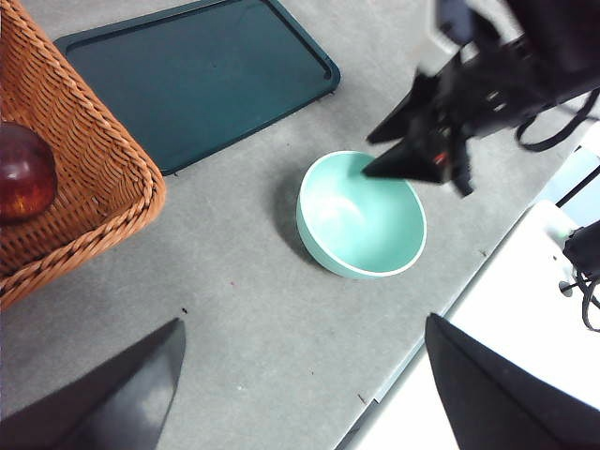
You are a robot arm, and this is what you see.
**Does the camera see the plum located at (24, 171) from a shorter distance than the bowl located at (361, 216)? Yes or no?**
yes

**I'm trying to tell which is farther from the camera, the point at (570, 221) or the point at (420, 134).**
the point at (570, 221)

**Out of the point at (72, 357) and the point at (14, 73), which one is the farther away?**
the point at (14, 73)

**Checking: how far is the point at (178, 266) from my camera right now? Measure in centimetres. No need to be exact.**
~34 cm

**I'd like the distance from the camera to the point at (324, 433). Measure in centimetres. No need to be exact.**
~33 cm

